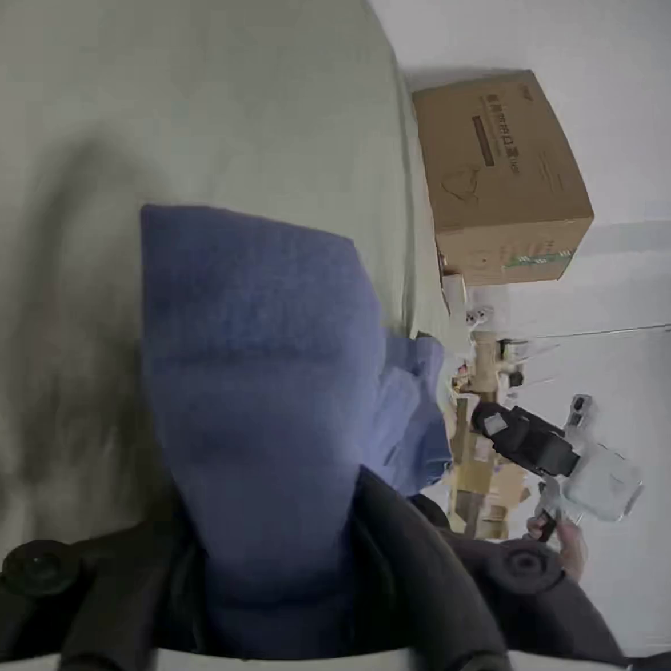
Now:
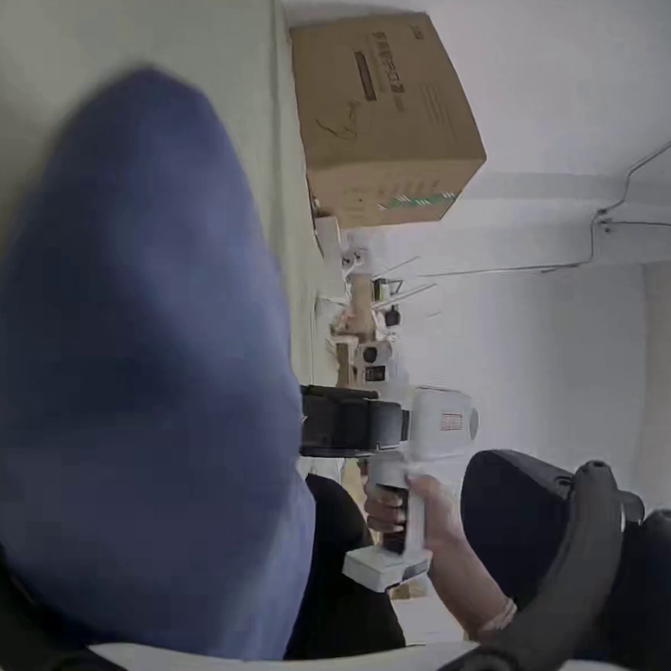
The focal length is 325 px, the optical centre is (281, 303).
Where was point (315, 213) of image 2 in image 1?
[443, 271]
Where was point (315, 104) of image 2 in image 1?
[440, 171]
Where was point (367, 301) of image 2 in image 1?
[491, 361]
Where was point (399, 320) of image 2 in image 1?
[522, 382]
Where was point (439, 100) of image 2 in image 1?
[550, 161]
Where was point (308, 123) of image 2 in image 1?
[435, 188]
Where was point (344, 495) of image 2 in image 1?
[441, 512]
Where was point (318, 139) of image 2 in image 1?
[444, 203]
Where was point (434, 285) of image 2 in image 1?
[557, 346]
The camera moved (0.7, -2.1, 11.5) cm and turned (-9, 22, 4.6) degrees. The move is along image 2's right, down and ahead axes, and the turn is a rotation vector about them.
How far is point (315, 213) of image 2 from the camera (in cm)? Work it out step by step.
Same point in image 1: (443, 271)
Lens distortion: too large to triangulate
Estimated depth ≈ 105.6 cm
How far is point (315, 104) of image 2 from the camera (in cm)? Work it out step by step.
Same point in image 1: (440, 171)
Lens distortion: too large to triangulate
Estimated depth ≈ 79.3 cm
